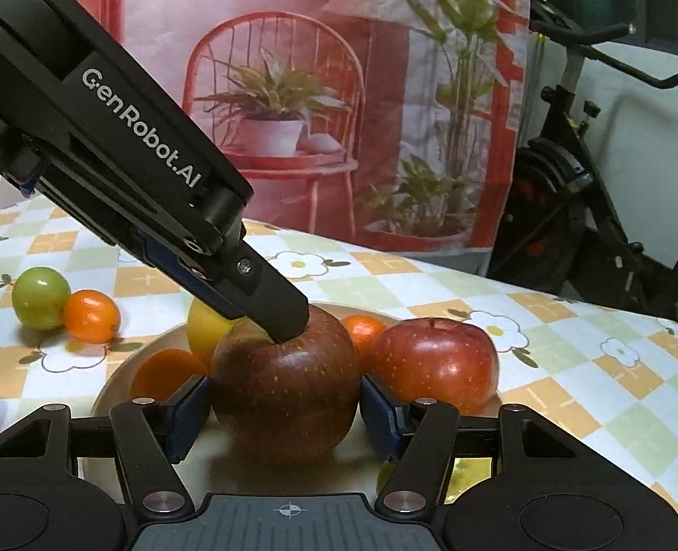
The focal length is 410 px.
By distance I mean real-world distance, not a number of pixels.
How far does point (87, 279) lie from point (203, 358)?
0.187 m

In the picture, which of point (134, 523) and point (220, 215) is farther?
point (220, 215)

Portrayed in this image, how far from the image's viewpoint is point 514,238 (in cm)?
122.0

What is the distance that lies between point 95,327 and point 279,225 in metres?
0.759

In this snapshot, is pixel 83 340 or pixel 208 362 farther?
pixel 83 340

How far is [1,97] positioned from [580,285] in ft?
4.143

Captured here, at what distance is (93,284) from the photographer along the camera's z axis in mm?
296

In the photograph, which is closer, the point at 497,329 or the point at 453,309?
the point at 497,329

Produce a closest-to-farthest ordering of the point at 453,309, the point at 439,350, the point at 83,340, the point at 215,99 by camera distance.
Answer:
the point at 439,350, the point at 83,340, the point at 453,309, the point at 215,99

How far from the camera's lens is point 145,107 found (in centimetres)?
6.8

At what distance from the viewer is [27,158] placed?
0.271 ft

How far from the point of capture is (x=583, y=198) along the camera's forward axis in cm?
98.0

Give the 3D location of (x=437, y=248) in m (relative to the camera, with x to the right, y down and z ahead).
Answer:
(0.285, -0.078, 1.155)

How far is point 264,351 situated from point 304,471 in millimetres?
77

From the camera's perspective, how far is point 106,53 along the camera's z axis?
0.058 meters

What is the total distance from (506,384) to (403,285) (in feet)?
0.445

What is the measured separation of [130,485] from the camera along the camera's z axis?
0.056 meters

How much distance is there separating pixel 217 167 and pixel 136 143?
0.062 feet

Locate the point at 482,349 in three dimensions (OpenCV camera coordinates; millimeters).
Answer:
(62, 31, 166)

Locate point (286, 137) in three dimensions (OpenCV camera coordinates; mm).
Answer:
(-112, -307, 872)

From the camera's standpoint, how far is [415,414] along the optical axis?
0.322 feet

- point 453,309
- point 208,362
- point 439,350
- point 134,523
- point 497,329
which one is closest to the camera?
point 134,523

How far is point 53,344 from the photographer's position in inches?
8.75
